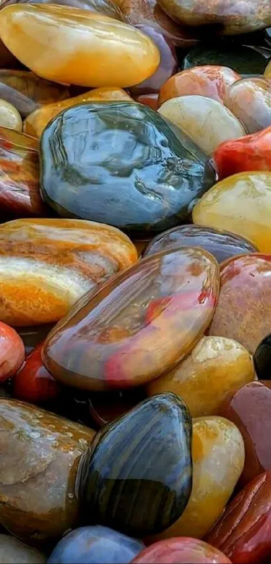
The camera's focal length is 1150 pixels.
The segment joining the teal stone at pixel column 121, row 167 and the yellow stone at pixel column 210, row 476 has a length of five inches.
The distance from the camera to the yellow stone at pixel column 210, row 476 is eleven inches.
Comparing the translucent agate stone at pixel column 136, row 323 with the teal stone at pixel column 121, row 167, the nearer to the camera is the translucent agate stone.
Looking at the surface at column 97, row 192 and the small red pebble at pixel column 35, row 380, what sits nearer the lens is the small red pebble at pixel column 35, row 380.
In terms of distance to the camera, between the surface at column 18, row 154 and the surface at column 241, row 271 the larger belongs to the surface at column 18, row 154.
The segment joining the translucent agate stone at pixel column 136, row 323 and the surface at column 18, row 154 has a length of four inches.
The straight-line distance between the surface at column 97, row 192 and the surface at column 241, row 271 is two inches.
